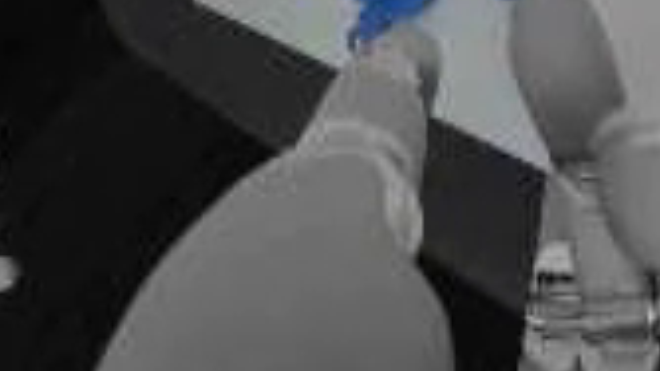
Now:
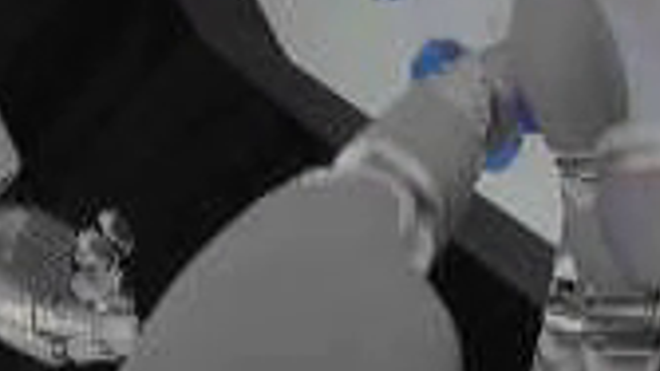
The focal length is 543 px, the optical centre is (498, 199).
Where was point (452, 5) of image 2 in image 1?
out of view
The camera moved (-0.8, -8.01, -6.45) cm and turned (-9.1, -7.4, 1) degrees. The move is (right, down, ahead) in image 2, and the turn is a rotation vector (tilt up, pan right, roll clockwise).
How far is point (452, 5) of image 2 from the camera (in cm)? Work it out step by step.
Match in image 1: out of view, so can't triangulate
Depth ≈ 21.9 cm
